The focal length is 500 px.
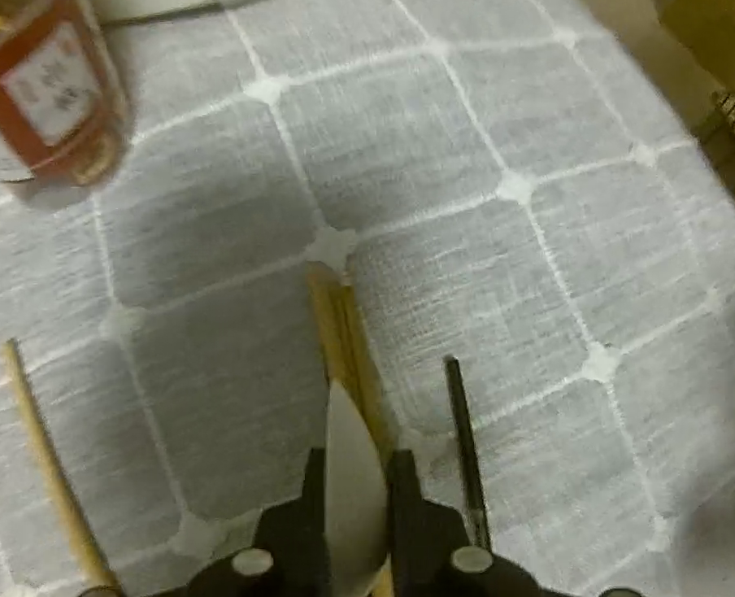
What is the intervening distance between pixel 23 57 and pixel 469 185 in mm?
158

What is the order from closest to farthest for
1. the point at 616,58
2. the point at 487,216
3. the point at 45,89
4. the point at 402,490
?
1. the point at 402,490
2. the point at 45,89
3. the point at 487,216
4. the point at 616,58

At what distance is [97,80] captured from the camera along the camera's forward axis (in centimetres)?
13.3

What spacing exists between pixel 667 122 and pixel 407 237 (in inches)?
6.18

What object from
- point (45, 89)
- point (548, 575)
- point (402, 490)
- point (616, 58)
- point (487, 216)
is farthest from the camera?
point (616, 58)

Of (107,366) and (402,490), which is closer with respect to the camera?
(402,490)

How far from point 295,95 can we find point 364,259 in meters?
0.075

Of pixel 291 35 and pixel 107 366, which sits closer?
pixel 107 366

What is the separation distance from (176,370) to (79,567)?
0.077 metres

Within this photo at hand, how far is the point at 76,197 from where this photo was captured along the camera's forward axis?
167 mm

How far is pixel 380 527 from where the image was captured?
9.3cm

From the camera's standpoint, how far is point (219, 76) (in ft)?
0.615

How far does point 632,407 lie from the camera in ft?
0.548

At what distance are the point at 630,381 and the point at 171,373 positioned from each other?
6.49 inches

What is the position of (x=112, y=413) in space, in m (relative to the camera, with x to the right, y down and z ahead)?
(-0.084, 0.036, 0.146)

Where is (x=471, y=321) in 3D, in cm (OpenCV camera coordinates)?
(3.6, 0.8, 17.0)

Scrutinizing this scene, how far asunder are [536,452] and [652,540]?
6.4cm

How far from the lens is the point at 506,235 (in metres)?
0.181

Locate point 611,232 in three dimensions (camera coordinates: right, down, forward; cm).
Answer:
(10.0, -2.9, 18.7)

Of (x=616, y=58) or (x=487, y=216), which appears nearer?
(x=487, y=216)

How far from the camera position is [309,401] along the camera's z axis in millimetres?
156

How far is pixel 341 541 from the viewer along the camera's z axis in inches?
3.42

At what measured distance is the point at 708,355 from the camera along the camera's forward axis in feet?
0.581
